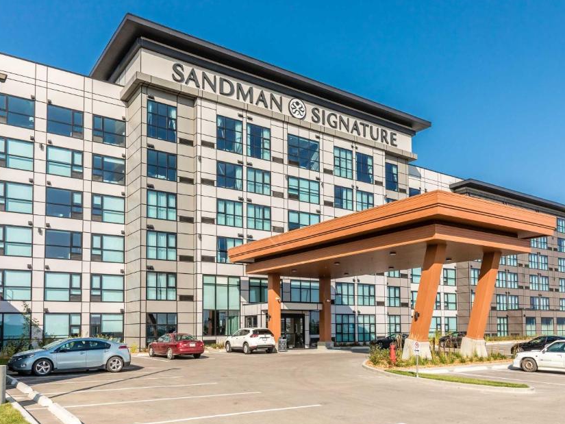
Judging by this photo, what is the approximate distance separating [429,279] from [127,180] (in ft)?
89.5

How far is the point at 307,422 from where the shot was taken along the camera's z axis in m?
14.5

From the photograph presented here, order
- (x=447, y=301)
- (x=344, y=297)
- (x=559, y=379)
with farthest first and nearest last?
(x=447, y=301), (x=344, y=297), (x=559, y=379)

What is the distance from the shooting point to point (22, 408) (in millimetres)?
15551

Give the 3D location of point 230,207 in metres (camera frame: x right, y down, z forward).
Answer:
(-4.26, -0.40, 51.53)

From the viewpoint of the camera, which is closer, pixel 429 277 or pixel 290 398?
pixel 290 398

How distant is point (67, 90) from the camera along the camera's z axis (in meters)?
47.2

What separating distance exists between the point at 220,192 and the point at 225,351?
13.4m

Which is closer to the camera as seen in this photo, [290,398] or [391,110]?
[290,398]

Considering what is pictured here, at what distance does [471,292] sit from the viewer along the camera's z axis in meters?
74.5

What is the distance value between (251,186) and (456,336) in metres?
20.8

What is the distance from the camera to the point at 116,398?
18719 millimetres

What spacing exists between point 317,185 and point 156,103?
673 inches

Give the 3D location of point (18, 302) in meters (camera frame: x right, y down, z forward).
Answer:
(-17.90, 6.12, 43.24)

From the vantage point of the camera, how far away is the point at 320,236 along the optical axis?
36.6m

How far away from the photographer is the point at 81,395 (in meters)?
19.5

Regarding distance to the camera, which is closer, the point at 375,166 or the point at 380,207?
the point at 380,207

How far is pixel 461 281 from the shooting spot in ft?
247

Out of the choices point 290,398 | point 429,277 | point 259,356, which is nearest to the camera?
point 290,398

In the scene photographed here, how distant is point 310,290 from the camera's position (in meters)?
56.3

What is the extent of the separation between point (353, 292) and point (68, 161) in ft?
93.6

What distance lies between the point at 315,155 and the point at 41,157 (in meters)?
24.0

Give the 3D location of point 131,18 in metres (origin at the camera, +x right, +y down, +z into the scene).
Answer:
(-11.08, -14.22, 46.25)
